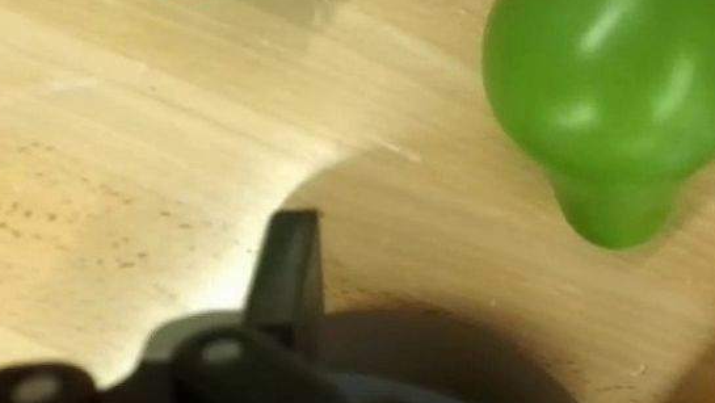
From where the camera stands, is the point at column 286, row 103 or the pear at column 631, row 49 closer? The pear at column 631, row 49, by the look of it.
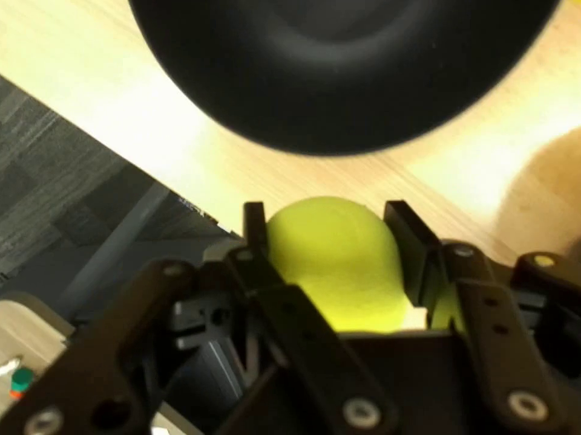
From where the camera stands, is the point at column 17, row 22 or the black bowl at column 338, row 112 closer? The black bowl at column 338, row 112, by the look of it.
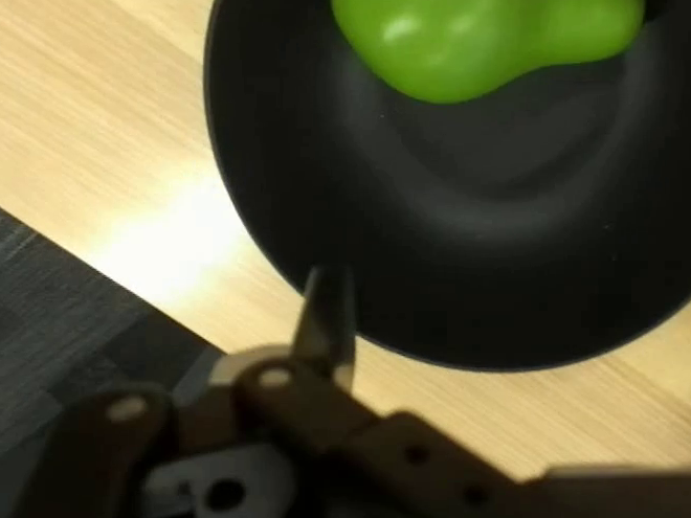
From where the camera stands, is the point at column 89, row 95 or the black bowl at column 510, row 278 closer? The black bowl at column 510, row 278, by the look of it.
